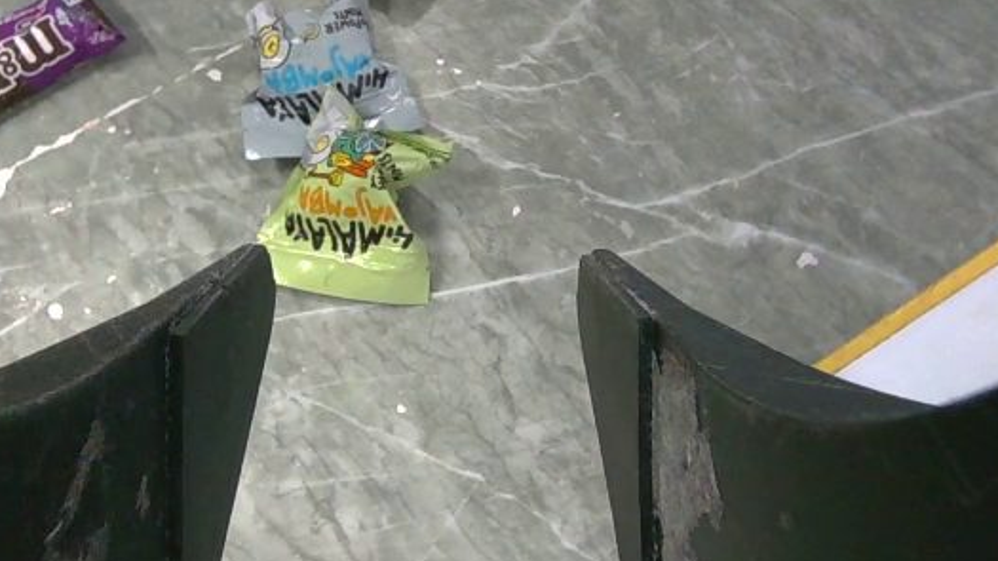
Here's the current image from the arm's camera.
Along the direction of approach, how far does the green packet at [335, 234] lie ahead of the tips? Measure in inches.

That'd be 4.7 in.

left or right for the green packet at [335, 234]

My answer: left.

